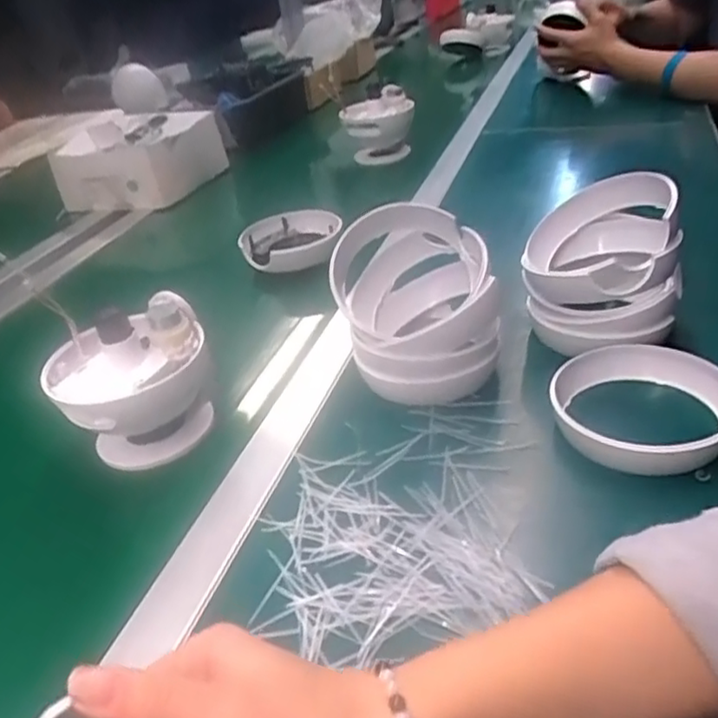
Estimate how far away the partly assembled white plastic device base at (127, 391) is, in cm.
50.1
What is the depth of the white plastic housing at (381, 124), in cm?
102.4
